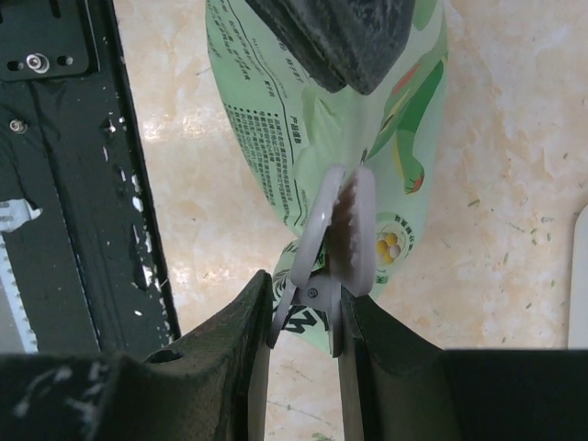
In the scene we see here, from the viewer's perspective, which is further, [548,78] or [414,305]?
[414,305]

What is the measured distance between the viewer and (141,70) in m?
0.296

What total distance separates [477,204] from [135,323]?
30.0 cm

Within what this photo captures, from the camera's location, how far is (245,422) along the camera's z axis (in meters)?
0.075

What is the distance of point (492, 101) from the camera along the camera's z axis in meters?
0.284

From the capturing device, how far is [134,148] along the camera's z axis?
31.3cm

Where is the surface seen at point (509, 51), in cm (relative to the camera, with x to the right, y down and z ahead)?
(15.5, -12.1, 27.5)

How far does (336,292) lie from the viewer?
13.4 cm

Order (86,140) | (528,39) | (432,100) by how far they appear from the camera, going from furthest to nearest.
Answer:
(86,140) > (528,39) > (432,100)

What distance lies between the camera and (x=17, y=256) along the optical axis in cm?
33.1

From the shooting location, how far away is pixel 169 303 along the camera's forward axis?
1.132 ft

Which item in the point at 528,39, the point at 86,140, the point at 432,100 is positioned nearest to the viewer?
the point at 432,100

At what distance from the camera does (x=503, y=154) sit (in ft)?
0.963

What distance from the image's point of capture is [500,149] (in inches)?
11.53

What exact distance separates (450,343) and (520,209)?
0.421 ft

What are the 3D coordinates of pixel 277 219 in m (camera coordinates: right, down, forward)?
(-0.012, -0.001, 0.317)

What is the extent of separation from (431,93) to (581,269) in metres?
0.195

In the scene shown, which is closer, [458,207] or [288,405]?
[458,207]

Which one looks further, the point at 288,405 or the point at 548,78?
the point at 288,405

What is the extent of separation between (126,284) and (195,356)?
11.50 inches

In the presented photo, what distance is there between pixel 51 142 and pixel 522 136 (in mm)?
355

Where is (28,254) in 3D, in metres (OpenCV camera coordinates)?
(-0.213, 0.027, 0.330)

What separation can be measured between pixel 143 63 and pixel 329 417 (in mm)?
335
